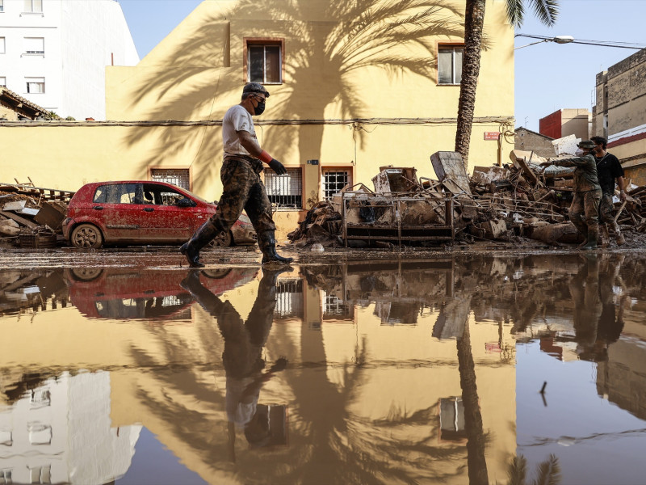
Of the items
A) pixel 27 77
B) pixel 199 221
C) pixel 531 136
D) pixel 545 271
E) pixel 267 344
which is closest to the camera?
pixel 267 344

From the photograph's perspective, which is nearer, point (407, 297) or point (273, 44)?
point (407, 297)

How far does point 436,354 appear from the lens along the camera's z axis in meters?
2.61

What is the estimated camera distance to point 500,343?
111 inches

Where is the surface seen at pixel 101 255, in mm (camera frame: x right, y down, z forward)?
(-4021, 242, 10328)

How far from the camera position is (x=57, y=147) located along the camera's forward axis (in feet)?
63.5

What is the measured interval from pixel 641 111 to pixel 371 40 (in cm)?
2752

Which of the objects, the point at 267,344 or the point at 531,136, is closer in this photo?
the point at 267,344

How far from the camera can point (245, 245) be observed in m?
13.4

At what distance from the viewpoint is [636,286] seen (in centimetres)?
508

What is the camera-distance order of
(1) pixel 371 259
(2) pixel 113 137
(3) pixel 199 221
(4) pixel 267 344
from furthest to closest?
(2) pixel 113 137
(3) pixel 199 221
(1) pixel 371 259
(4) pixel 267 344

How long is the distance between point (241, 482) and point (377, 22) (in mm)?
19865

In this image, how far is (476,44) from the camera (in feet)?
53.9

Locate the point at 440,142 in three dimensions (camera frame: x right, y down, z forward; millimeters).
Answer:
(4066, -3451, 19703)

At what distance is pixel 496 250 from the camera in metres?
11.0

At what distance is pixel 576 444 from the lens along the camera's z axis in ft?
5.29

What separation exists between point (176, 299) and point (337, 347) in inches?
79.2

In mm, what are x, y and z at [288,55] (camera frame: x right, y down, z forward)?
(-1175, -6402, 19500)

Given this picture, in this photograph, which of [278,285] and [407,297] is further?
[278,285]

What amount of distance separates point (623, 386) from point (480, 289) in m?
2.72

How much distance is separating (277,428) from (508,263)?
6552mm

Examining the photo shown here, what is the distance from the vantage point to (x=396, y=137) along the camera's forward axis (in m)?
19.7

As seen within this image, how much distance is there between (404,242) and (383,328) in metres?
8.79
